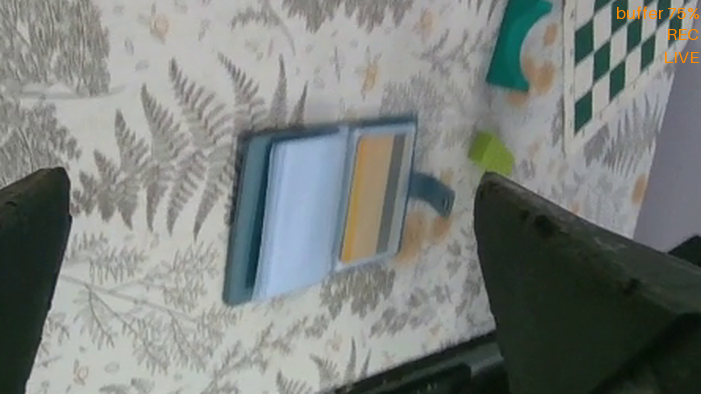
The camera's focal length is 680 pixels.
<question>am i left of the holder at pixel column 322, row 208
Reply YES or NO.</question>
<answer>YES</answer>
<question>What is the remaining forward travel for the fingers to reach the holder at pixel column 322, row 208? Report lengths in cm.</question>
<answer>13.1</answer>
